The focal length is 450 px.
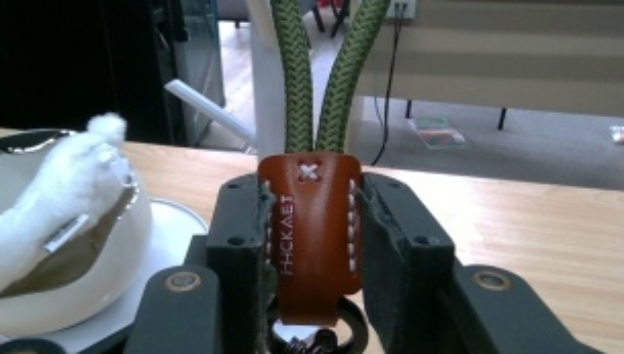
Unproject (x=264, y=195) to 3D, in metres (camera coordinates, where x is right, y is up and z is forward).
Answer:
(-0.010, -0.004, 0.091)

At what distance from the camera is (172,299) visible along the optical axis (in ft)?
0.206

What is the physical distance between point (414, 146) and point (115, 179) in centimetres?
172.5

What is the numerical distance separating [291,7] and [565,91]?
58.99 inches

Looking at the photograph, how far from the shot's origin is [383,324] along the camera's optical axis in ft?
0.269

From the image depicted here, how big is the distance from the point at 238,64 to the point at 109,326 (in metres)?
2.707

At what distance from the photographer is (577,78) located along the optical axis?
136.3 cm

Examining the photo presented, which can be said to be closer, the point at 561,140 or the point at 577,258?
the point at 577,258

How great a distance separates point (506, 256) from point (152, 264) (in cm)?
27.5

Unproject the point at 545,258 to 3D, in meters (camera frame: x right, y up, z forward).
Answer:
(0.182, -0.064, 0.362)

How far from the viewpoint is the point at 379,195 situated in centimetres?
9.0

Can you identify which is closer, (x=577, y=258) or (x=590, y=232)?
(x=577, y=258)

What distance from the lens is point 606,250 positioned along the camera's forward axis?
1.222ft

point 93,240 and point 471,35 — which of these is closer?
point 93,240

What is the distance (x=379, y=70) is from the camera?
143.0 centimetres

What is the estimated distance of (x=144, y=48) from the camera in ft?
4.442

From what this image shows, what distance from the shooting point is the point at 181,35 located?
4.860ft

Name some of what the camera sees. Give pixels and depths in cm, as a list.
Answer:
- keychain (312, 240): 8.8 cm
